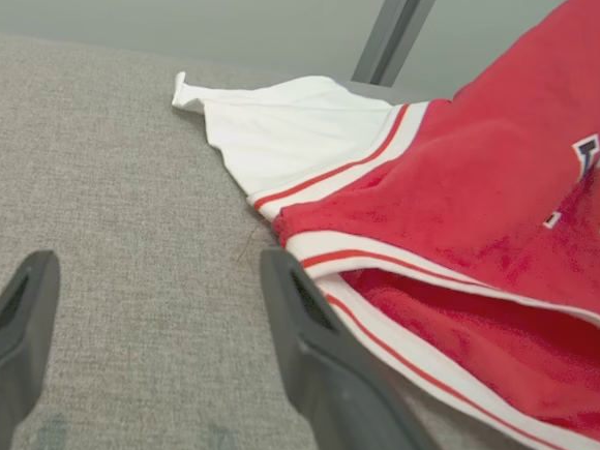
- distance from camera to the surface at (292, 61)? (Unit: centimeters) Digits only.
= 66.2
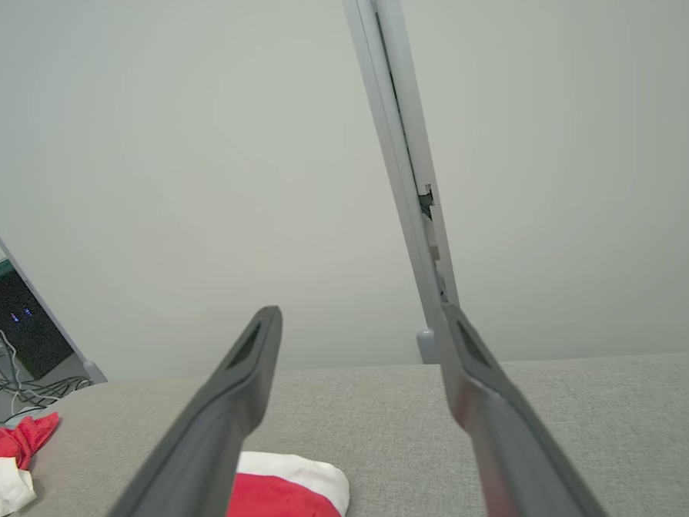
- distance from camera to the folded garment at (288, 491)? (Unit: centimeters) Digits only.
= 26.1
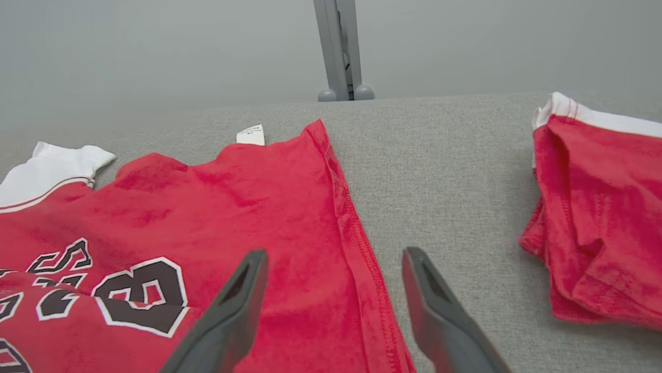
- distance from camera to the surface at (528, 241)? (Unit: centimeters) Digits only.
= 17.9
